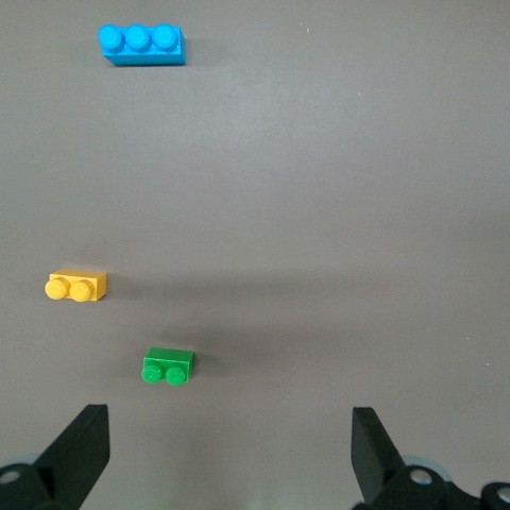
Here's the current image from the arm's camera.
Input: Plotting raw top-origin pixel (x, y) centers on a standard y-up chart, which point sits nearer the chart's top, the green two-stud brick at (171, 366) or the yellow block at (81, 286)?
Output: the green two-stud brick
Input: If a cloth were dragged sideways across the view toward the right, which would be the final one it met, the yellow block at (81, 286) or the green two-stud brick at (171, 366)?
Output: the green two-stud brick
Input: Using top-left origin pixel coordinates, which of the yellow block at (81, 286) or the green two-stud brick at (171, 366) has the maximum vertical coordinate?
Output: the green two-stud brick
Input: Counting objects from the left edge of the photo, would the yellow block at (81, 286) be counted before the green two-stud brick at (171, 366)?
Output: yes
